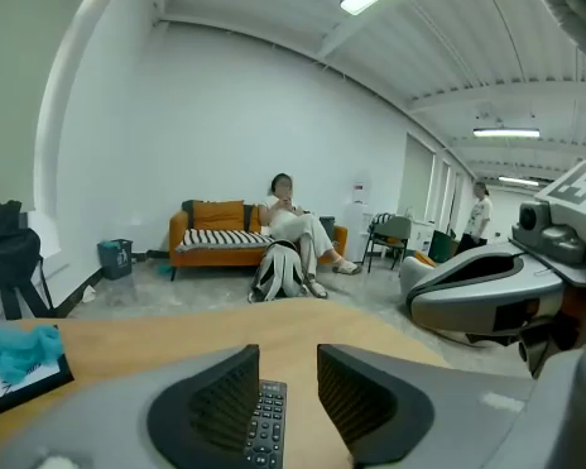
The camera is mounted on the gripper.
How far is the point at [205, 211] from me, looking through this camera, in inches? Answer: 71.5 inches
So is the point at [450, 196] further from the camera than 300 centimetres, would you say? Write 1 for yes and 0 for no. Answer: 1
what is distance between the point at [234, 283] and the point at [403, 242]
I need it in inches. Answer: 82.0 inches
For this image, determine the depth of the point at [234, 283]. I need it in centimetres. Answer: 156.1 centimetres
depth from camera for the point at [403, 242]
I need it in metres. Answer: 2.267 metres
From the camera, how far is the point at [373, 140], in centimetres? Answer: 275.1 centimetres
